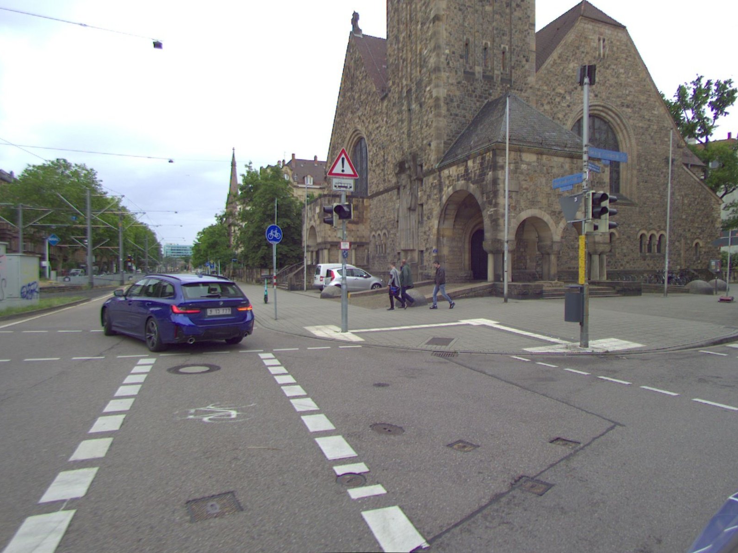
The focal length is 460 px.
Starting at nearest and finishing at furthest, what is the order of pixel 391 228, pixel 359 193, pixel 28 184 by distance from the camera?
pixel 391 228, pixel 359 193, pixel 28 184

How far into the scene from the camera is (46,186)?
76296 millimetres

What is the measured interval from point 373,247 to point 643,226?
66.1ft

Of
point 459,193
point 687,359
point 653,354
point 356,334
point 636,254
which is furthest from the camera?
point 636,254

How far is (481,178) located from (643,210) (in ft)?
64.0

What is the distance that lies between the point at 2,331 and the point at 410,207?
2079 centimetres

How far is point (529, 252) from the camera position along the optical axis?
2781 cm

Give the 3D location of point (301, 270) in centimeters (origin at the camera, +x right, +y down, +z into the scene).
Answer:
(-488, -40, 3319)

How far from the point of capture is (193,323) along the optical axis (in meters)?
8.26

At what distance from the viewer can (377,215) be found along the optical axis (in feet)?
110

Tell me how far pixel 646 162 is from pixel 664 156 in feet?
6.98

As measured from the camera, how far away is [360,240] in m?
34.8

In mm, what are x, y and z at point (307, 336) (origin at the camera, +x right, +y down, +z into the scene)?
(-1467, 1400, 11099)

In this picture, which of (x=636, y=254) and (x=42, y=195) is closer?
(x=636, y=254)

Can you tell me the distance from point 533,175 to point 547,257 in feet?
12.9

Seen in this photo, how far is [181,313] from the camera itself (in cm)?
825

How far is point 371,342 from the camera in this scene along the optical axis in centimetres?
1013

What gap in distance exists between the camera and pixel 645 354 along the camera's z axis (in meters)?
8.80

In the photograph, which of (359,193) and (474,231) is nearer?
(474,231)

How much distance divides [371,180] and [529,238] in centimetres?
1262

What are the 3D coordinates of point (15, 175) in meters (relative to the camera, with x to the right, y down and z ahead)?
(-58.02, -15.95, 75.85)

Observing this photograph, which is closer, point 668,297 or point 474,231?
point 668,297

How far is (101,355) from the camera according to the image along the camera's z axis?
27.3ft
